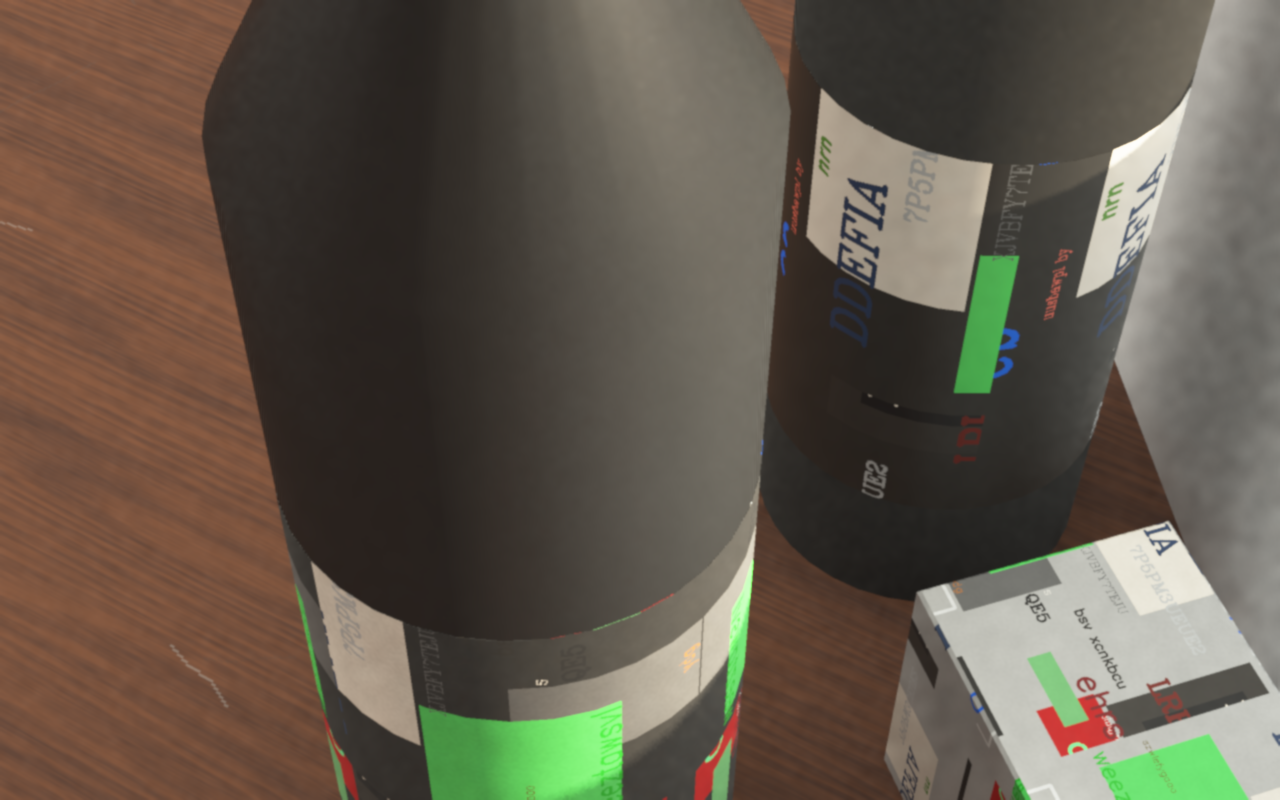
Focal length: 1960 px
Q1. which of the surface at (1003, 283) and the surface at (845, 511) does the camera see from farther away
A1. The surface at (845, 511) is deeper.

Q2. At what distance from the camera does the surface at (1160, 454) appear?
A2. Roughly 54.5 centimeters from the viewpoint.

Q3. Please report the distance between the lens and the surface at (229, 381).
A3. Estimated at 56.8 centimeters.

